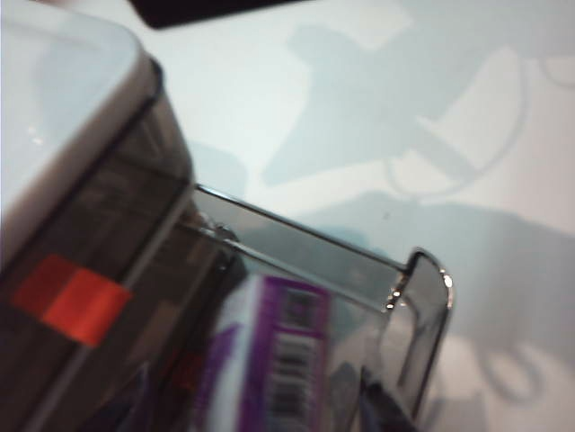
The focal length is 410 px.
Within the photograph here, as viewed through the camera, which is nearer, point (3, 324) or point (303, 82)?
point (3, 324)

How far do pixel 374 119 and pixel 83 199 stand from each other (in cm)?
22.7

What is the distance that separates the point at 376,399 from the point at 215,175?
0.212 metres

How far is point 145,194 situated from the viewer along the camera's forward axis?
0.128 meters

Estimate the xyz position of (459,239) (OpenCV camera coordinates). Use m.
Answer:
(0.098, 0.014, 0.244)

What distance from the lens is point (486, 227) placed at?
247 mm

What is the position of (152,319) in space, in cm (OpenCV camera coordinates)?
(-5.8, 4.1, 16.6)

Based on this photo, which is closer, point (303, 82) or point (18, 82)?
point (18, 82)

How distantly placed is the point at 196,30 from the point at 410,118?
19.6 centimetres

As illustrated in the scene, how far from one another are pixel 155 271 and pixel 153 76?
76 mm

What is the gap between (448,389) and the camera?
8.06 inches

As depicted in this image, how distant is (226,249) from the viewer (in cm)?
20.1

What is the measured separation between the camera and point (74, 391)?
0.455ft

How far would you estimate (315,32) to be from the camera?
1.112 feet

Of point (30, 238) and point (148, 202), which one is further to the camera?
point (148, 202)

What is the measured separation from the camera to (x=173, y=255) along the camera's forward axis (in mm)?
166

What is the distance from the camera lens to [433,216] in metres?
0.252
